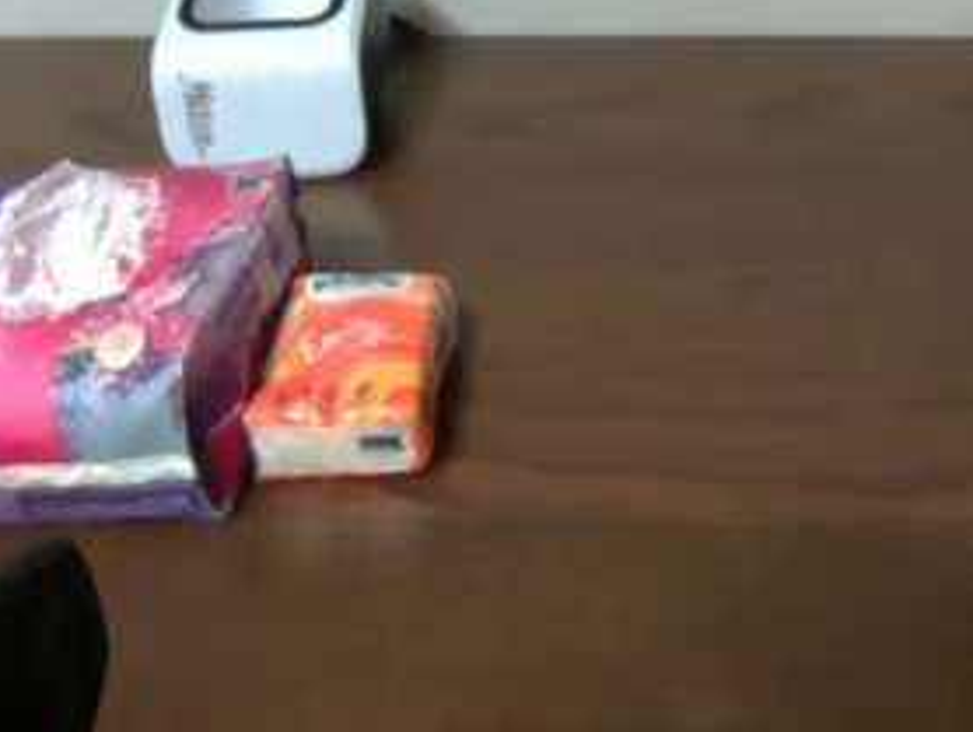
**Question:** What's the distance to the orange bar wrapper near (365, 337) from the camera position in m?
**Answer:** 0.344m

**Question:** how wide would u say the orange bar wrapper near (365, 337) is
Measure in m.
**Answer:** 0.051m

